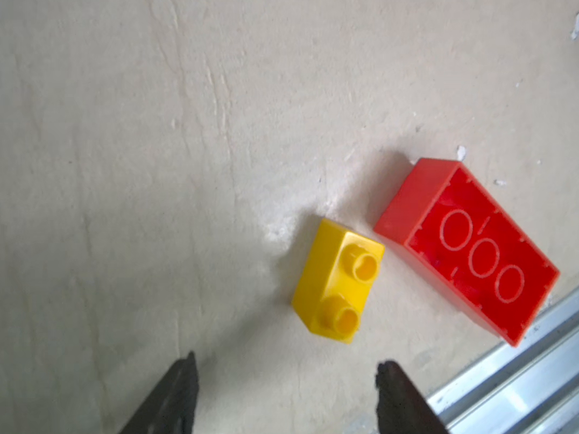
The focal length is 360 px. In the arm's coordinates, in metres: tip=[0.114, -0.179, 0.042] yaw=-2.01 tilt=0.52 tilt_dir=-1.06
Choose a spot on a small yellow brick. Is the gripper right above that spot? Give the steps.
Small yellow brick: pixel (337, 280)
Spot straight below the gripper: (266, 333)
Gap right in the image ≈ 0.018 m
Gap up in the image ≈ 0.020 m
Image right, in the arm's axes = (cos(yaw), sin(yaw)) = (cos(-2.01), sin(-2.01)) = (-0.425, -0.905)
Image up, in the arm's axes = (-sin(yaw), cos(yaw)) = (0.905, -0.425)
Move = gap right * image right + gap up * image up = 0.018 * (-0.425, -0.905) + 0.020 * (0.905, -0.425) = (0.010, -0.025) m
Goal = tip + move = (0.114, -0.179) + (0.010, -0.025) = (0.124, -0.204) m
Length of the move = sqrt(0.010^2 + (-0.025)^2) = 0.027 m
Lined up (within 0.02 m)? 0.027 >= 0.02, so no
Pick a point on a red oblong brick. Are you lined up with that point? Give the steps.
Red oblong brick: pixel (469, 249)
Spot straight below the gripper: (266, 333)
Gap right in the image ≈ 0.065 m
Gap up in the image ≈ 0.026 m
Image right, in the arm's axes = (cos(yaw), sin(yaw)) = (cos(-2.01), sin(-2.01)) = (-0.425, -0.905)
Image up, in the arm's axes = (-sin(yaw), cos(yaw)) = (0.905, -0.425)
Move = gap right * image right + gap up * image up = 0.065 * (-0.425, -0.905) + 0.026 * (0.905, -0.425) = (-0.004, -0.070) m
Goal = tip + move = (0.114, -0.179) + (-0.004, -0.070) = (0.110, -0.249) m
Length of the move = sqrt((-0.004)^2 + (-0.070)^2) = 0.070 m
Lined up (within 0.02 m)? 0.070 >= 0.02, so no
